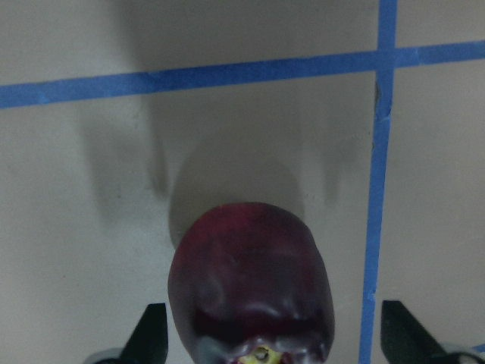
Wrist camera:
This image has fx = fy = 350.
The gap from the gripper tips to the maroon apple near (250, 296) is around 30mm.
